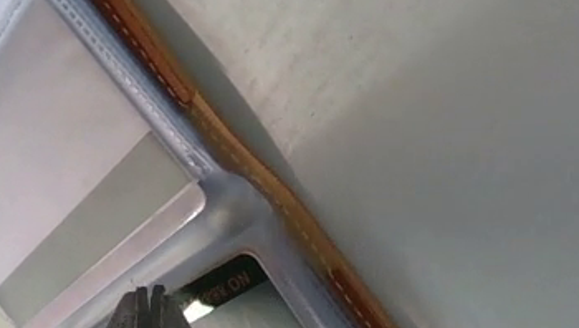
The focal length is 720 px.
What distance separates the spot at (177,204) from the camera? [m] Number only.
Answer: 0.145
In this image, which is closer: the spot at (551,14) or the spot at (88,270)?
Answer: spot at (551,14)
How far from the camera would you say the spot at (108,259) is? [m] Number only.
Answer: 0.160
